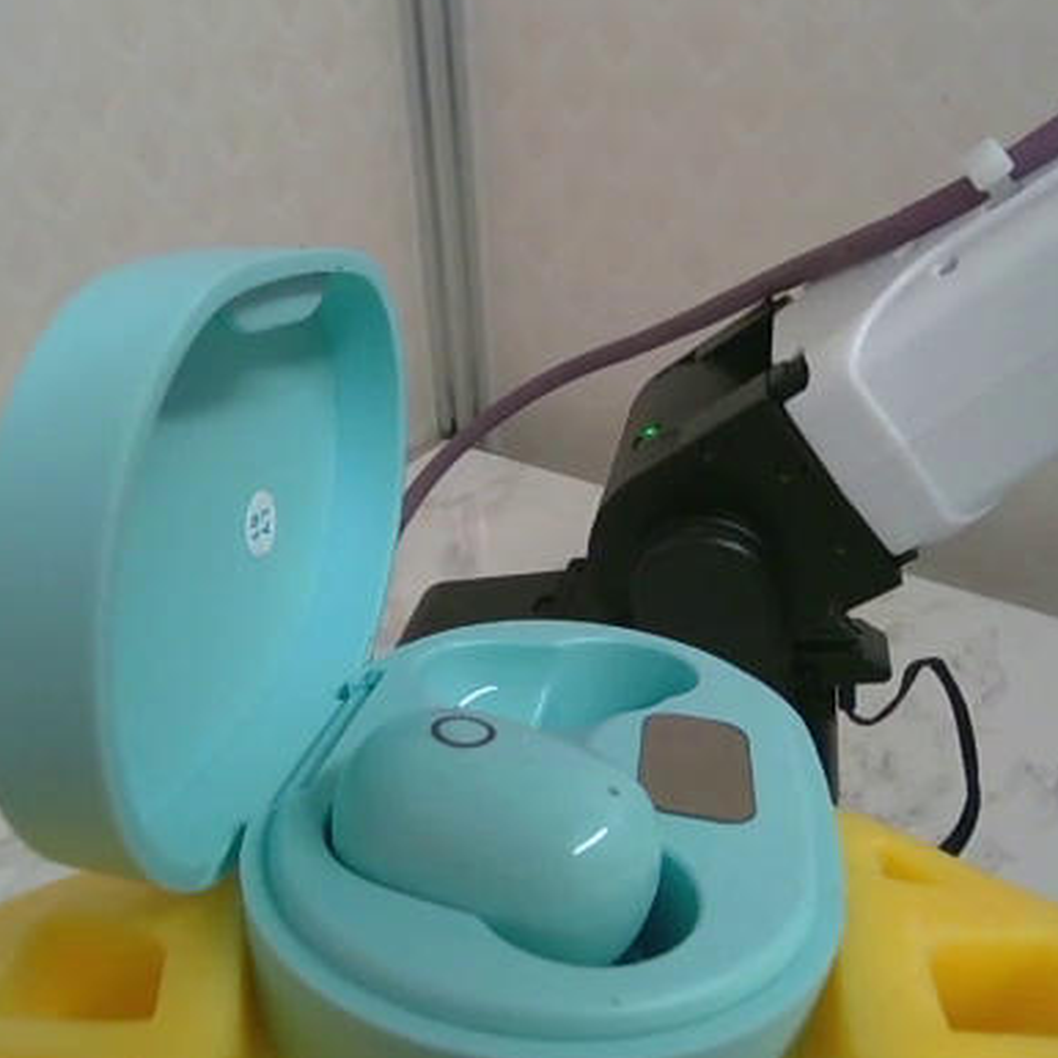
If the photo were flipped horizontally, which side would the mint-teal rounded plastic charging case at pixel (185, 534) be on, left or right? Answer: right
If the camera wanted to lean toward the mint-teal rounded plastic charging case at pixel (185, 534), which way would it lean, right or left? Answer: left
